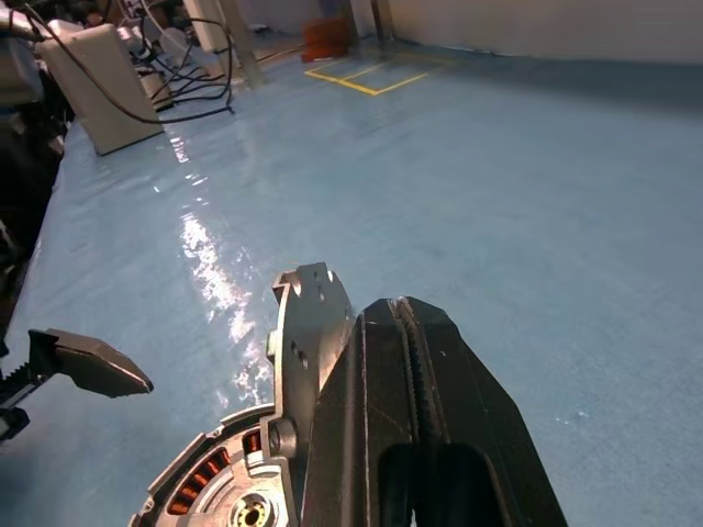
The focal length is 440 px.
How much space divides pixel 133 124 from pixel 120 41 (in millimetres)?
119

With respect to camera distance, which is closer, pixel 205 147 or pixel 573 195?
pixel 573 195

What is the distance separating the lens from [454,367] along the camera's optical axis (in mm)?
72

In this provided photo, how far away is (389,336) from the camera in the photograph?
7.8 centimetres

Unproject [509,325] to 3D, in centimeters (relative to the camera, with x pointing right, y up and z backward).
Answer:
(9.0, -3.4, -24.2)

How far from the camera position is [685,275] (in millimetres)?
243

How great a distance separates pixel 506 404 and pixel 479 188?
32.2cm

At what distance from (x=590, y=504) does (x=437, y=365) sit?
0.138 metres

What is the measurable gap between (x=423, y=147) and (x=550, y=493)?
43.2 cm

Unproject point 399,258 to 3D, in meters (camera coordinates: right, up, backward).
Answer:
(0.037, 0.004, -0.312)

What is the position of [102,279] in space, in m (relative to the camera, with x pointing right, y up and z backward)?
(-0.217, -0.013, -0.384)

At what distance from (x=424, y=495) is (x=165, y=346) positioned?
26.4 centimetres

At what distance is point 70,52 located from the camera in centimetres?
59.0

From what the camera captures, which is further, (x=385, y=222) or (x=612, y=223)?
(x=385, y=222)

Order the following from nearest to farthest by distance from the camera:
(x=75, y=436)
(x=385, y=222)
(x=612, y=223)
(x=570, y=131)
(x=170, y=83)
(x=75, y=436) < (x=612, y=223) < (x=385, y=222) < (x=570, y=131) < (x=170, y=83)

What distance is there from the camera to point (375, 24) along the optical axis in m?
0.900

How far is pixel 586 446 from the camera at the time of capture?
0.585 feet

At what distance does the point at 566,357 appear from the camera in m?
0.216

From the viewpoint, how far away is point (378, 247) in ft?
1.076

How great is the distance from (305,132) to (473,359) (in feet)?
1.797

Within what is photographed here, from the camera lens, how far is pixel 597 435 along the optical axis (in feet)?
0.595

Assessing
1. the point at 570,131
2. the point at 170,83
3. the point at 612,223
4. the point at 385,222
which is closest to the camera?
the point at 612,223

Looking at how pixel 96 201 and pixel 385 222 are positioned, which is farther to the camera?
pixel 96 201
